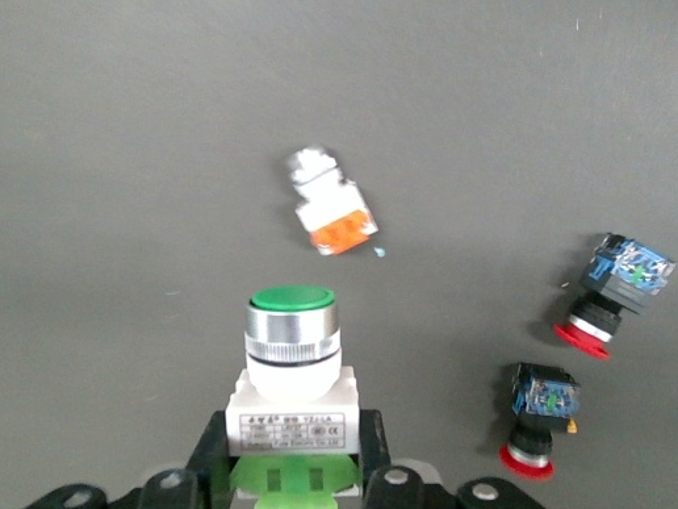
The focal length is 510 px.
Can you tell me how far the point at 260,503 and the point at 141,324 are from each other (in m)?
0.244

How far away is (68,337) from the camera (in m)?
0.357

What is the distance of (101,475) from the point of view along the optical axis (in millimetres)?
390

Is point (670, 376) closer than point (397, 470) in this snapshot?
No

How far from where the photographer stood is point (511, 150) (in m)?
0.325

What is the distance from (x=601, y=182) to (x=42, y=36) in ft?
1.174

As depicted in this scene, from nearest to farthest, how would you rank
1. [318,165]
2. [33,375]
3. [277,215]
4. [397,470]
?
[397,470] → [318,165] → [277,215] → [33,375]

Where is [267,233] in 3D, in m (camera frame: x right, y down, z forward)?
(-0.048, -0.014, 0.338)

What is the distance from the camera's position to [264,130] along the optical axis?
12.59 inches

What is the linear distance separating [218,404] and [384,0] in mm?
293

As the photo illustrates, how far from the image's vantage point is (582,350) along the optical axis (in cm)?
33.1

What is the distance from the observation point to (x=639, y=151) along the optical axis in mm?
326

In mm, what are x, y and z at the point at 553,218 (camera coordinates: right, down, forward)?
(141, -23, 337)

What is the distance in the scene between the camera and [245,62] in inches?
12.15

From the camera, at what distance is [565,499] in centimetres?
40.0

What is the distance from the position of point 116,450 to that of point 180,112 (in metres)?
0.259

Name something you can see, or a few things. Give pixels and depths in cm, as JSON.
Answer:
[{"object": "green-topped button", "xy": [292, 382], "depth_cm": 13.9}]

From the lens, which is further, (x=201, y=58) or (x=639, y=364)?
(x=639, y=364)
